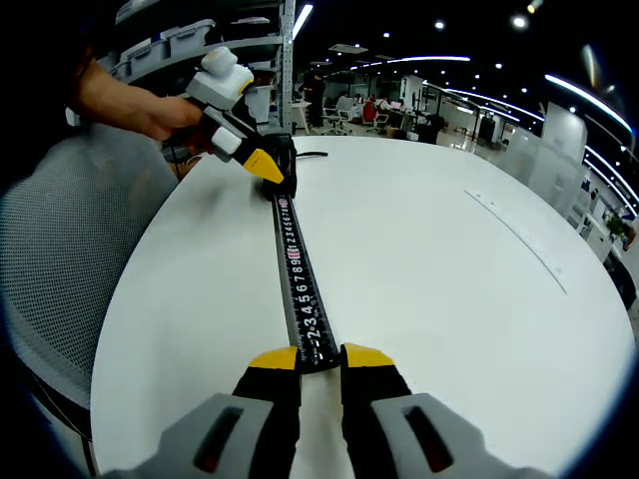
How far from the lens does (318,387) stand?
0.110m

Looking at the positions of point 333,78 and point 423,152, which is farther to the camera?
point 333,78

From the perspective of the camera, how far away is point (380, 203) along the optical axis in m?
0.288

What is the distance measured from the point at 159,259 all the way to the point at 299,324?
0.181m

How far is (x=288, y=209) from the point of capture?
246mm

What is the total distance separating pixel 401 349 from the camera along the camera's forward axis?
13.1 cm

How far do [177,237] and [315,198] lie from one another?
0.633ft

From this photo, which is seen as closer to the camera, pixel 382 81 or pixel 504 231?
pixel 504 231

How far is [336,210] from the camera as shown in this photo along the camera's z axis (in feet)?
0.877

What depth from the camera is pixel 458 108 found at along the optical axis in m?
4.061

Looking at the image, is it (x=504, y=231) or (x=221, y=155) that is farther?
(x=504, y=231)

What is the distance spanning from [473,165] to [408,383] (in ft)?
2.559

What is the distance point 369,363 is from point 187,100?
30.6cm

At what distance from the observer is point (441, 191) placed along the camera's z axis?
34.8cm

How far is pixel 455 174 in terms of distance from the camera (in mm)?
451

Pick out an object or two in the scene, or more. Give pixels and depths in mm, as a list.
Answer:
- blade [301, 280]: 161 mm

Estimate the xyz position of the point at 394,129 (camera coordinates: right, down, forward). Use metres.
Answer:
(1.604, -2.671, 4.060)

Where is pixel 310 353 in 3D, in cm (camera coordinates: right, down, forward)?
(-0.8, 6.4, 11.5)
